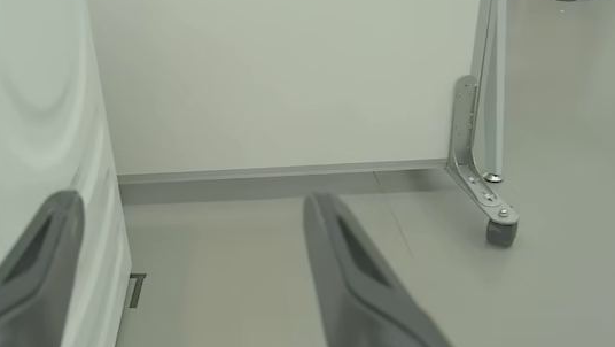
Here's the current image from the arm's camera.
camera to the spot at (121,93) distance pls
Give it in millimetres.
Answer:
965
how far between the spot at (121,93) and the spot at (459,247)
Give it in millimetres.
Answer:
632
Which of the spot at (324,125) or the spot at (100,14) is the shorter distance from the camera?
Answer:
spot at (100,14)
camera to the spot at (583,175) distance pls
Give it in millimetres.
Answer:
1226
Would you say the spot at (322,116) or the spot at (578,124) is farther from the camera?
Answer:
spot at (578,124)
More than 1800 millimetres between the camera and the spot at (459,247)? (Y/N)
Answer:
N
